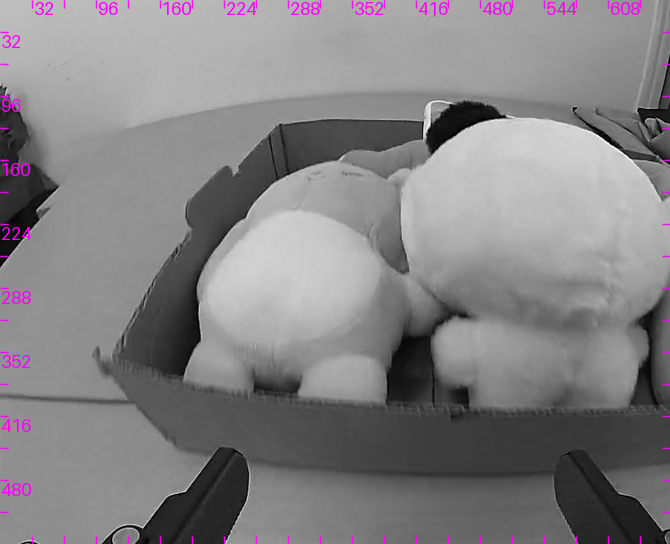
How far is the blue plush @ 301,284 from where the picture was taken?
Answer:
20.6 centimeters
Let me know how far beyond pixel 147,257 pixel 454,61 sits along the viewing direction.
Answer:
39.0 centimeters
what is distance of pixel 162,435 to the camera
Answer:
22.5 centimeters
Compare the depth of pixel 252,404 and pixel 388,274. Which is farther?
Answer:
pixel 388,274
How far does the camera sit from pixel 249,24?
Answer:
77.0 centimeters
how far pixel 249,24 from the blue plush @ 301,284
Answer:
81.3 centimeters
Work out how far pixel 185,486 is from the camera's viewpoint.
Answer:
21.4 centimeters
